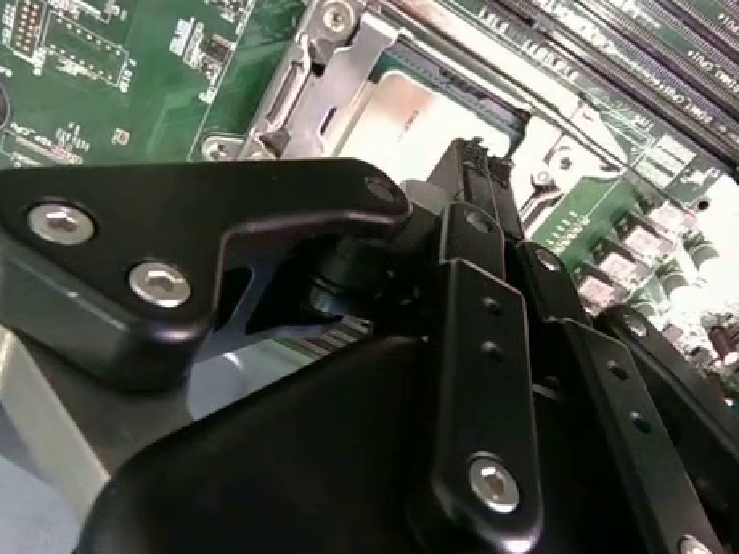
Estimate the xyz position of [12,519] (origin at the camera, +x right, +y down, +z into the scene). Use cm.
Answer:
(-8.5, 5.8, 15.6)

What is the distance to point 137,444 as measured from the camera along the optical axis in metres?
0.072

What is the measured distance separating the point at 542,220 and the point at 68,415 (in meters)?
0.145

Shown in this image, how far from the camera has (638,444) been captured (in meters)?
0.084

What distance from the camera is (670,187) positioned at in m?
0.178

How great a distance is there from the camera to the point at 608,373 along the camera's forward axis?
3.83 inches

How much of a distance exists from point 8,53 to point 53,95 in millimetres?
14

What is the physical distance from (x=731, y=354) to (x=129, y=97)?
0.198 meters

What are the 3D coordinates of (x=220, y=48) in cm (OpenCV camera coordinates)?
(-3.8, -5.9, 17.1)

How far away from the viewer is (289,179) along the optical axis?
0.108 meters

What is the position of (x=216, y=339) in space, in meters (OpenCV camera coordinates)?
(-0.024, 0.010, 0.101)

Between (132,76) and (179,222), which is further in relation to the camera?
(132,76)

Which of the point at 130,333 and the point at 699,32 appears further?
the point at 699,32

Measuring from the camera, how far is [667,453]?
0.283 ft

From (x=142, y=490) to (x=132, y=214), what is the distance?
0.127 feet

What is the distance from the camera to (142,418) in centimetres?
7.5

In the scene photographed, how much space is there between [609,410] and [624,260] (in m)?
0.108

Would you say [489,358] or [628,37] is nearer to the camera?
[489,358]

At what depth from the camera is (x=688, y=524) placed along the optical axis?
0.075 m

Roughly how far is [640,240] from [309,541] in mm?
154

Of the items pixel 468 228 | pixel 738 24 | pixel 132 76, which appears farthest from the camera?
pixel 132 76

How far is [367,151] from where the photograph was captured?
175 millimetres

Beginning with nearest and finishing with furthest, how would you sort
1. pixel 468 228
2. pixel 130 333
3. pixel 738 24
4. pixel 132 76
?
pixel 130 333 → pixel 468 228 → pixel 738 24 → pixel 132 76
